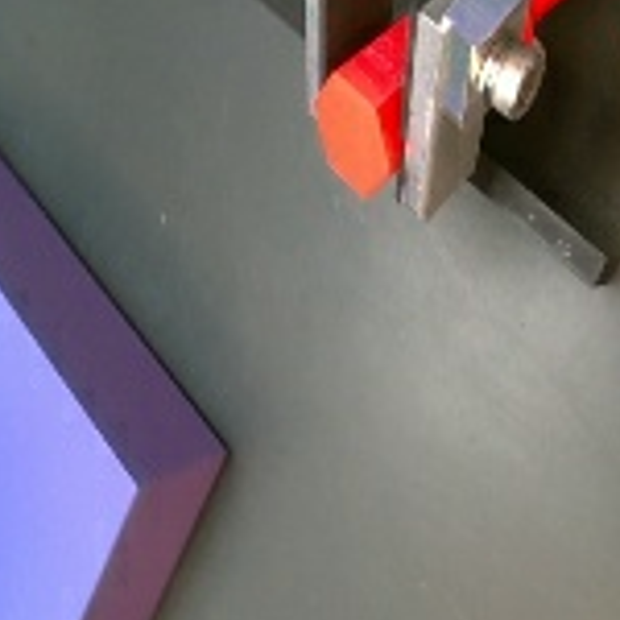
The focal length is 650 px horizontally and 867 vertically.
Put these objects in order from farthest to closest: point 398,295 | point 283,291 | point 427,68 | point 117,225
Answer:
point 117,225 → point 283,291 → point 398,295 → point 427,68

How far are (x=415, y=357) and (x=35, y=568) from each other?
0.478ft

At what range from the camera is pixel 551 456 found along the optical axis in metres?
0.204

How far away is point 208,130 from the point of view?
0.265m

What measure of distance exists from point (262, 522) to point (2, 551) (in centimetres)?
9.5

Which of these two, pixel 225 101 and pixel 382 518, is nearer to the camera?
pixel 382 518

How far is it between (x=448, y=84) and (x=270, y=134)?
0.138 m

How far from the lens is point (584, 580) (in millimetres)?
200

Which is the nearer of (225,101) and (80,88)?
(225,101)

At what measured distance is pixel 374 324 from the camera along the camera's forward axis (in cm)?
23.2

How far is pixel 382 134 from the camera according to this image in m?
0.141

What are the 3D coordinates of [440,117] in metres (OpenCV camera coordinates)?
(0.026, -0.029, 0.127)

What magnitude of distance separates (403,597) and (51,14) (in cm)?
25.0

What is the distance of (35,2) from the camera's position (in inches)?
12.31

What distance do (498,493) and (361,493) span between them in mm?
49

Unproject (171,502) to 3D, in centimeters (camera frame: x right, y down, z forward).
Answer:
(-4.9, 5.2, 23.9)

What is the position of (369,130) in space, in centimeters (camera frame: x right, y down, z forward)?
(1.3, -3.0, 14.2)

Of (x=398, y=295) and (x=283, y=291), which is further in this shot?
(x=283, y=291)

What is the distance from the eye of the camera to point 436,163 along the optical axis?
135 mm

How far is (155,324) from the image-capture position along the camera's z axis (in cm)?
28.0

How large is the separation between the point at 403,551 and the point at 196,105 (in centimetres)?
15.5

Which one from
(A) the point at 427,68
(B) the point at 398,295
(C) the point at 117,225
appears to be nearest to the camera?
(A) the point at 427,68

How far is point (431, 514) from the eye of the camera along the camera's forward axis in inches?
8.78
